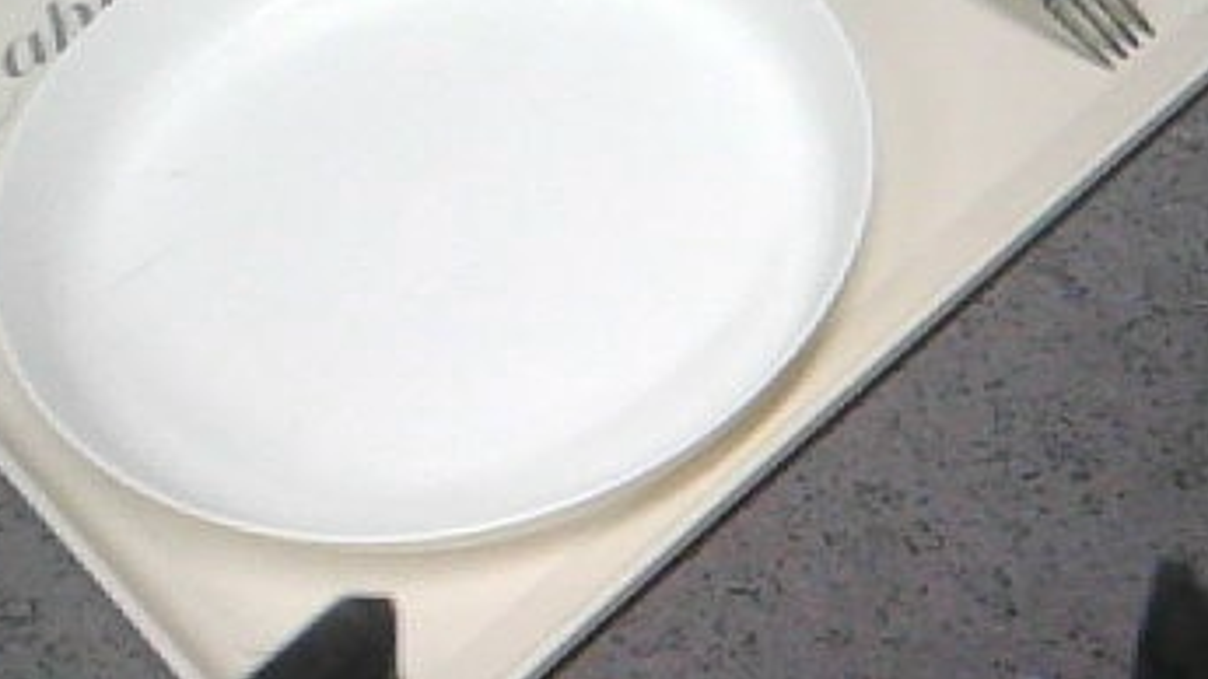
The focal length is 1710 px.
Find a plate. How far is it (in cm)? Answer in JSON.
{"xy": [442, 197], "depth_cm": 37.4}
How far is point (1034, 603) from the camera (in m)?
0.319
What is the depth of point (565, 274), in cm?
36.1
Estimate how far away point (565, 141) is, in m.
0.382
